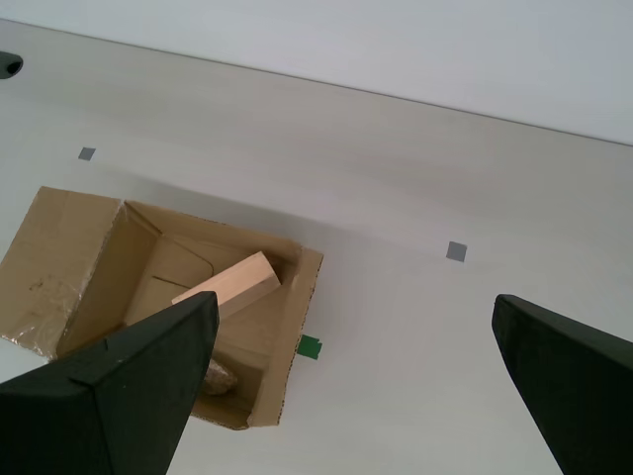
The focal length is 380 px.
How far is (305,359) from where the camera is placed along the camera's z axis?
19.60 inches

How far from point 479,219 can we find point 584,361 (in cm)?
51.0

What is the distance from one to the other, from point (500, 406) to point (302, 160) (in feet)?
1.427

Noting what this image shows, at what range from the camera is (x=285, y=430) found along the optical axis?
0.470 m

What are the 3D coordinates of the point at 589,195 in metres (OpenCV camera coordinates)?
(0.386, -0.066, 0.551)

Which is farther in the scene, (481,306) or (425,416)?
(481,306)

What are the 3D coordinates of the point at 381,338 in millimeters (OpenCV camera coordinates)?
(75, 128, 501)

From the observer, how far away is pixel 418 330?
0.502m

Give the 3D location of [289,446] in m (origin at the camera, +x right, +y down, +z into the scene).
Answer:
(-0.042, 0.251, 0.464)

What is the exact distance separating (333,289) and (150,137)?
15.82 inches

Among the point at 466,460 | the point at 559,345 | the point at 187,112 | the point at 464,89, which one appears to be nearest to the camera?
the point at 559,345

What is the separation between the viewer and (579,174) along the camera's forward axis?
565 millimetres

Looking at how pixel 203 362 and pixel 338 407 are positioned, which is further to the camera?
pixel 338 407

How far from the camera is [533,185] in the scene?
0.564 metres

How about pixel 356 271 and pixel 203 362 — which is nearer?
pixel 203 362

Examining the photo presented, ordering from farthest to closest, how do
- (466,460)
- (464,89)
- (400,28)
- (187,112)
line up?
(187,112) → (464,89) → (400,28) → (466,460)

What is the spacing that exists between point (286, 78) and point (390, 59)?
0.628 feet

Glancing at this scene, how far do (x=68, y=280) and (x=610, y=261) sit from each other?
26.92 inches

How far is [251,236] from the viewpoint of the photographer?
45.9 centimetres

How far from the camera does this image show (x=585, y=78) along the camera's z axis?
48.9cm

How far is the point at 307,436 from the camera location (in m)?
0.466

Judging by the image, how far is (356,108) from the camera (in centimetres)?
63.2

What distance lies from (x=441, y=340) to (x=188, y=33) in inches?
24.72
